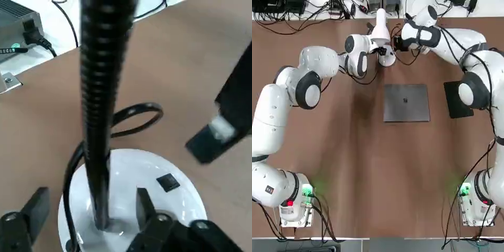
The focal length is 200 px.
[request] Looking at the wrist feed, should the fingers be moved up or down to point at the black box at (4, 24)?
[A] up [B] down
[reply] [A] up
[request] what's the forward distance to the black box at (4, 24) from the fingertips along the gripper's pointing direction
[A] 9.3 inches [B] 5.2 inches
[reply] [A] 9.3 inches
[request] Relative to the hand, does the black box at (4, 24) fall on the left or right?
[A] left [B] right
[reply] [A] left
